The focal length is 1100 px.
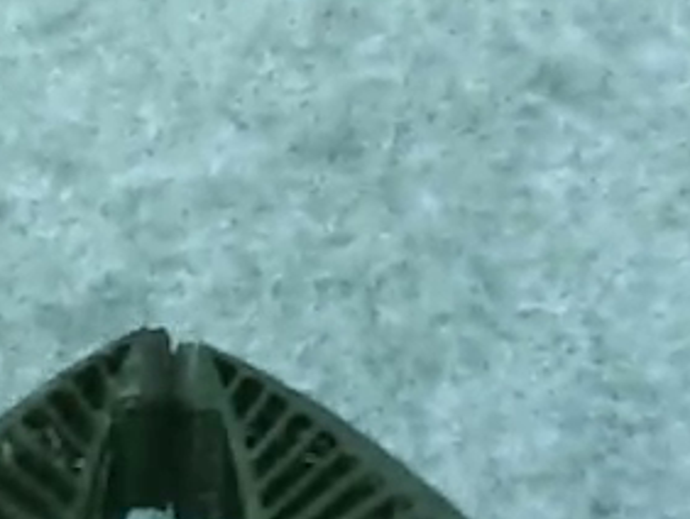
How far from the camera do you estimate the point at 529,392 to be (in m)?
0.149

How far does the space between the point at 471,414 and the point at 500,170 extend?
0.109 feet

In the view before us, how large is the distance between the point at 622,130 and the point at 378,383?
1.93 inches

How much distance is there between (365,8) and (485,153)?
1.06 inches

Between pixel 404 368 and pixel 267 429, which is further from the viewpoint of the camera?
pixel 404 368

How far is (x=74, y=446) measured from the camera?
104 millimetres

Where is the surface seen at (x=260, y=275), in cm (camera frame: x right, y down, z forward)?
(-1.1, 0.2, 14.9)

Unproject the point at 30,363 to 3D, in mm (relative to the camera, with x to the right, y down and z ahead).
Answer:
(-41, 14, 145)

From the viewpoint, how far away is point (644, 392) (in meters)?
0.150

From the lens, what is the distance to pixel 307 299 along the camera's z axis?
0.488 ft

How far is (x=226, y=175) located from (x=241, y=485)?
5.9 centimetres

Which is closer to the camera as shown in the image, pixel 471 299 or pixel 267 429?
pixel 267 429

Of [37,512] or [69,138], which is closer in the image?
[37,512]

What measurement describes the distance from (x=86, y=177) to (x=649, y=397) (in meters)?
0.080

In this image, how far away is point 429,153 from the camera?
153mm

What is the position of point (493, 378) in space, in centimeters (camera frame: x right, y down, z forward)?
(1.9, 1.5, 14.9)

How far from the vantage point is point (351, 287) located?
0.491 ft

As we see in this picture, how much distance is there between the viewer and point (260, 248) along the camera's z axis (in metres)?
0.149

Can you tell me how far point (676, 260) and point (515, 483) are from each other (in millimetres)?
37

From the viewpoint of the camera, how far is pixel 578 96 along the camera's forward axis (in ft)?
0.513

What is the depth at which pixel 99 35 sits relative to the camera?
0.503ft
